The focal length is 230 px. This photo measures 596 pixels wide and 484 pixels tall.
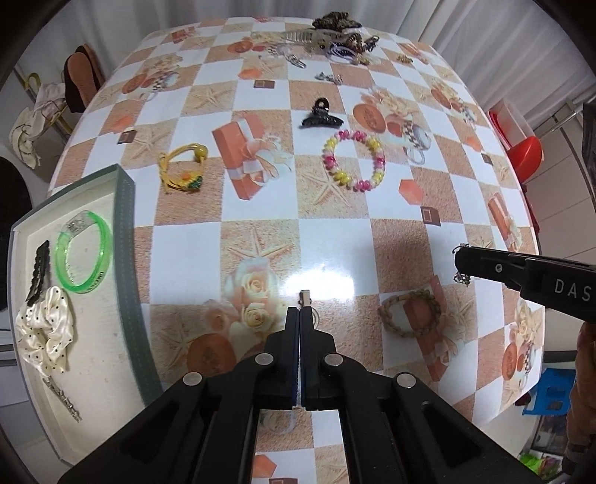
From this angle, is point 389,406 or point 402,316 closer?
point 389,406

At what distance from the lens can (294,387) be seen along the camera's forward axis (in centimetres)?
7.0

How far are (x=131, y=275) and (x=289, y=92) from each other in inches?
10.06

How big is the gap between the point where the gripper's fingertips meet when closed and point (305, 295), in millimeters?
45

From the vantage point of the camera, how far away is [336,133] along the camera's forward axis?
8.31 inches

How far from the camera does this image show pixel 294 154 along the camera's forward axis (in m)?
0.204

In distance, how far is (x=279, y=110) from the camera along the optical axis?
21.6 centimetres

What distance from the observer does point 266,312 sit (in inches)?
6.64

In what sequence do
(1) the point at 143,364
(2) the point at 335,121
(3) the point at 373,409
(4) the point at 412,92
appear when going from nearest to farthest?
(3) the point at 373,409 → (1) the point at 143,364 → (2) the point at 335,121 → (4) the point at 412,92

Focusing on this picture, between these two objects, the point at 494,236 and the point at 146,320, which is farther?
the point at 494,236

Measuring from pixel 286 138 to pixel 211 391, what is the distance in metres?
0.217

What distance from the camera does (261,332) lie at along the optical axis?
165mm

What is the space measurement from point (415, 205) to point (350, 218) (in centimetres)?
7.7

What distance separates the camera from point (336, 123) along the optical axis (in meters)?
0.212

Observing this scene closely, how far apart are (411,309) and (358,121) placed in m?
0.209

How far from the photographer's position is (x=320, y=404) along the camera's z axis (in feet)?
0.213

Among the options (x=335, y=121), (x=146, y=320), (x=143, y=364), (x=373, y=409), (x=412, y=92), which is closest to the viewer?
(x=373, y=409)

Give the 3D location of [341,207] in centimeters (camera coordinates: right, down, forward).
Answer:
(3.5, -4.1, 19.7)

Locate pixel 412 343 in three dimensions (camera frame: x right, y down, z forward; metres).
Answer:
(0.101, 0.080, 0.178)

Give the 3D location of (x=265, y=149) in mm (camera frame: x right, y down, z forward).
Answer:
(-33, -100, 201)

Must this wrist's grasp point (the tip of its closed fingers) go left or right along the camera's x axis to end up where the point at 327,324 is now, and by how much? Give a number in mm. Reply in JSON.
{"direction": "right", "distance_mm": 21}

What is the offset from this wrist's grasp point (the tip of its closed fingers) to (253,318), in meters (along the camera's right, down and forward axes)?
(-0.035, 0.014, 0.036)

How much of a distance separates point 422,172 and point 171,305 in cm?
28.2

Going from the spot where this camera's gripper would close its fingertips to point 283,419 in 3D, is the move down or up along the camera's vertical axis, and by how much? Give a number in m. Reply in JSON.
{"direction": "down", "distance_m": 0.098}

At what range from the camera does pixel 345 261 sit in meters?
0.186

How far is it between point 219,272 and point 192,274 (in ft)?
0.075
